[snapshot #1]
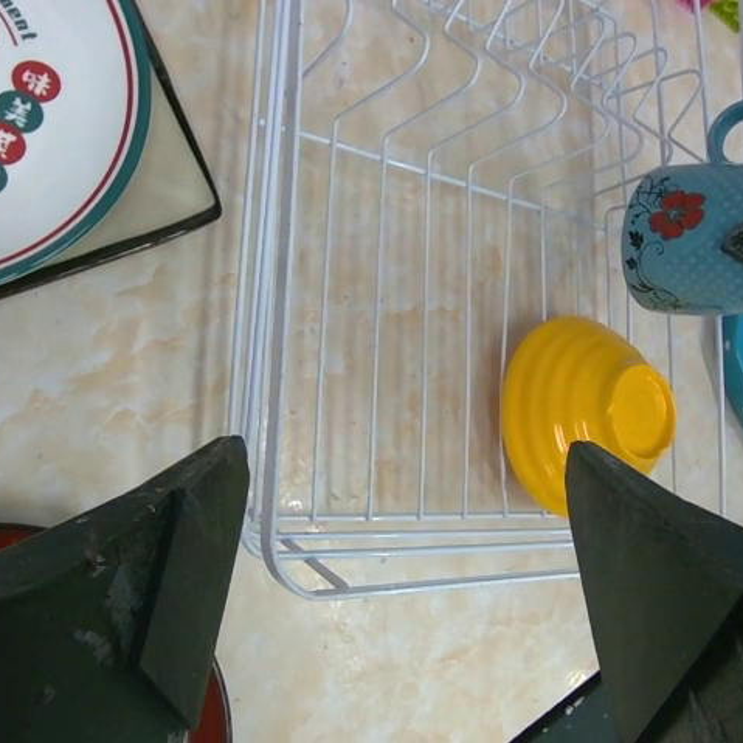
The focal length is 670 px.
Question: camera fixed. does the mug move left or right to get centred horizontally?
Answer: Left

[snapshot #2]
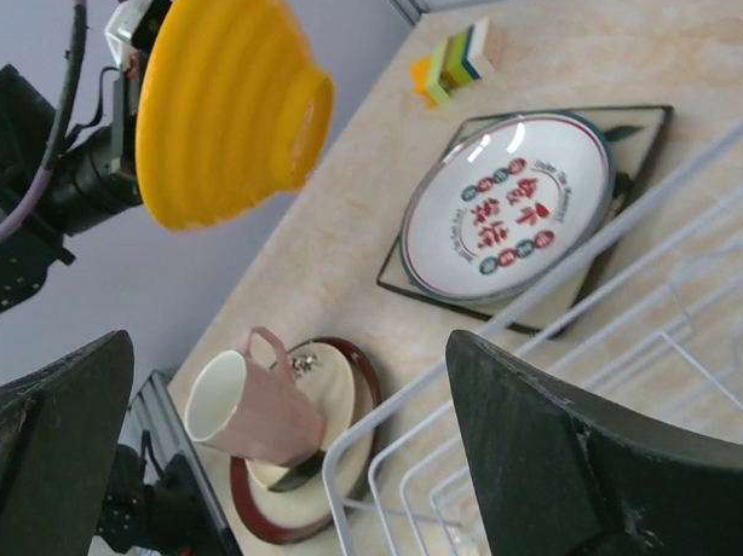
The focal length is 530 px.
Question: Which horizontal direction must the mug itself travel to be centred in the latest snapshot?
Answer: Right

